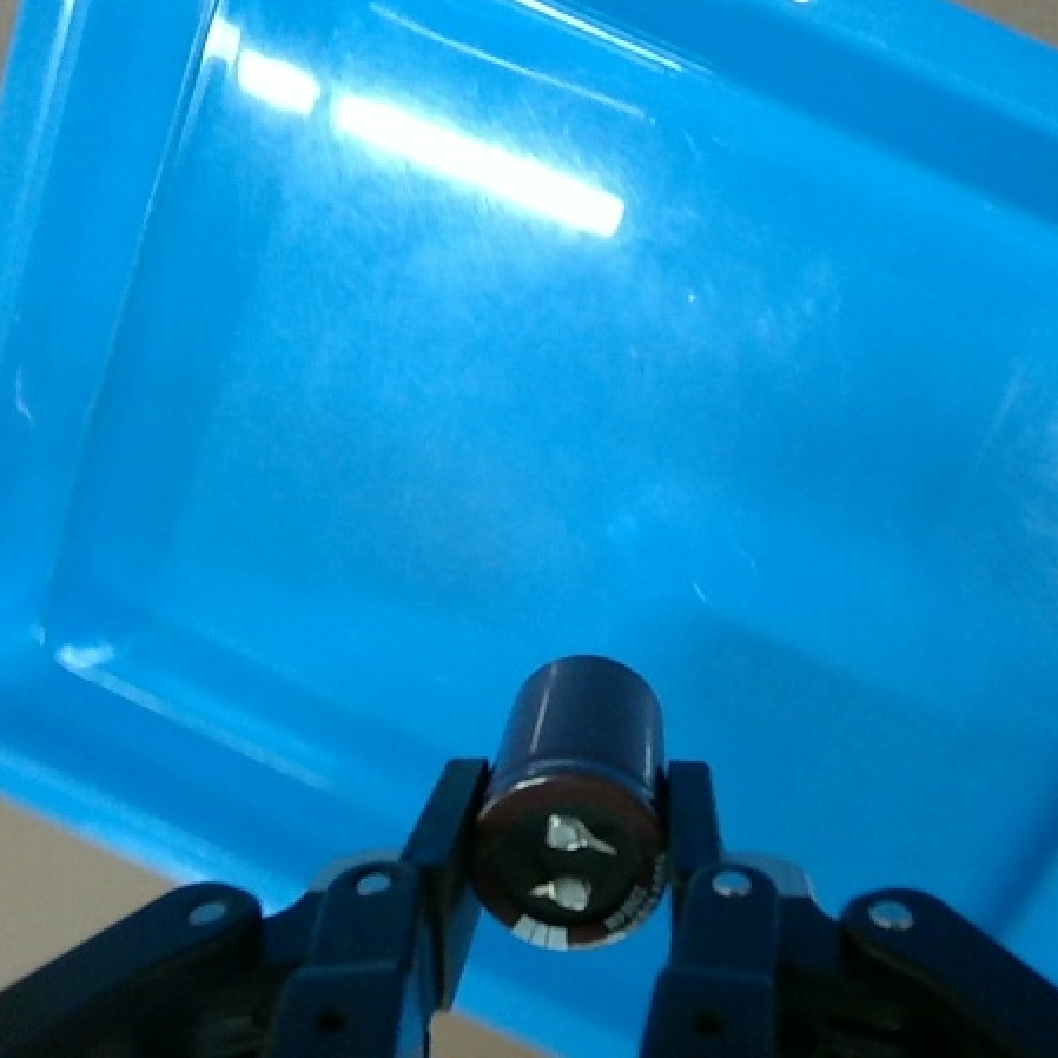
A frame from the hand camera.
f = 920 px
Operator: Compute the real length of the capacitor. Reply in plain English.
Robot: Approximately 4.9 cm.
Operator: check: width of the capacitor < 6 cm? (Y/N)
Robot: Y
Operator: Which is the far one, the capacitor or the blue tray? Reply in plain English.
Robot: My answer is the blue tray.
